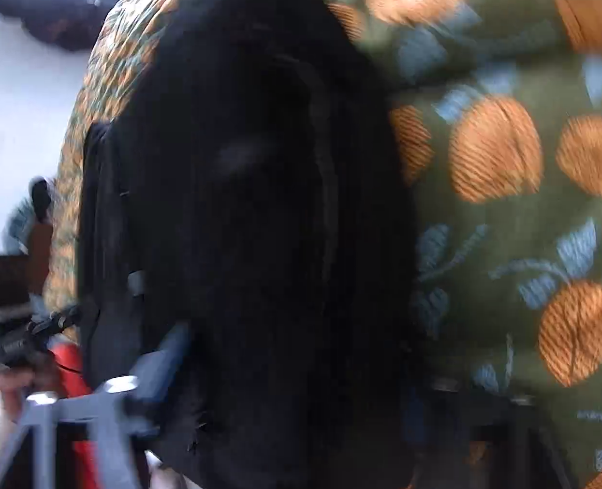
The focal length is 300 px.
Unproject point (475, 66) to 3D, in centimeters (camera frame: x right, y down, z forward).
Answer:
(6.9, -6.8, 8.5)

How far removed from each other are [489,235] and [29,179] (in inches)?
96.26

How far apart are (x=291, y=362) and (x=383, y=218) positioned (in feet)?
0.176

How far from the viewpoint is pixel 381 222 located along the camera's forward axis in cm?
9.4

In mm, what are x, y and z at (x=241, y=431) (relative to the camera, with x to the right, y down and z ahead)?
(-20, 65, 88)

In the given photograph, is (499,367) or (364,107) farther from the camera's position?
(364,107)

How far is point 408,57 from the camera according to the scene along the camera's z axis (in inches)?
3.96

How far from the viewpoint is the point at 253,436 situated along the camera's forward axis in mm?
85

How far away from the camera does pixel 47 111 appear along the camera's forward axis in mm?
1493

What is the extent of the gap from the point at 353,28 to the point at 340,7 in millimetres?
24

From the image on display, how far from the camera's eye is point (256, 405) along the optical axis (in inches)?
3.36

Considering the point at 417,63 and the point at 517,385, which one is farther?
the point at 417,63

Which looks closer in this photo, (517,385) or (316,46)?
(517,385)

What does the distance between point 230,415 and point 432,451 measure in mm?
79

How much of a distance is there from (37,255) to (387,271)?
1.925 meters

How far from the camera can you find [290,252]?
0.085 meters

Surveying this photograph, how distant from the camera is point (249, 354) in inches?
3.40

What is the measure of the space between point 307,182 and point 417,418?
94 millimetres

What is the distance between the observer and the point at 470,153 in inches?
3.57

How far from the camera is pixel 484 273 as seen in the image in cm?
8.4

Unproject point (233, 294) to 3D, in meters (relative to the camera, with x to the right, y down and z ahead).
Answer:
(-0.020, 0.015, 0.086)
